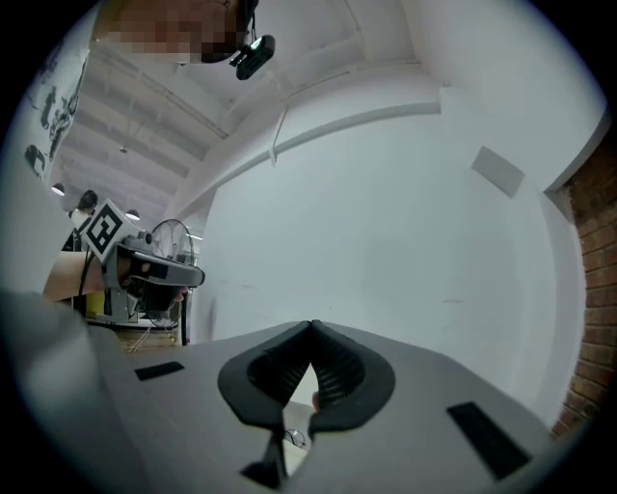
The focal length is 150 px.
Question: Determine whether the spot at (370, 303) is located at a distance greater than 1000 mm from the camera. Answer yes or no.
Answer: no

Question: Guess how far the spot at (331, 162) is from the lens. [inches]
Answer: about 32.6 in

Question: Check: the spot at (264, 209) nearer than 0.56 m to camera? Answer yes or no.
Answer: no

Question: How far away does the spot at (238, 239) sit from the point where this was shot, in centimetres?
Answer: about 109.1 cm

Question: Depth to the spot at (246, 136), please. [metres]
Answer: about 1.657 m

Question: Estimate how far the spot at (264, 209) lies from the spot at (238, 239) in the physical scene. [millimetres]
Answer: about 327 mm

